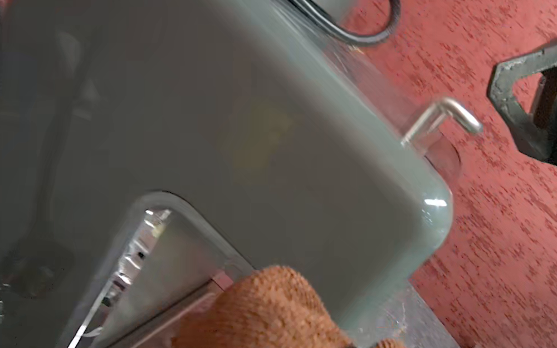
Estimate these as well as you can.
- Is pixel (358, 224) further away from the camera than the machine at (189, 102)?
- no
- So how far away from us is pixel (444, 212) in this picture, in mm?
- 140 mm
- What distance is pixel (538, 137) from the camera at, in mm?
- 194 mm
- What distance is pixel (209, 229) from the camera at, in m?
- 0.178 m
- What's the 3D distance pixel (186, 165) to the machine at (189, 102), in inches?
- 1.0 in
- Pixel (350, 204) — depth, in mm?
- 146 mm
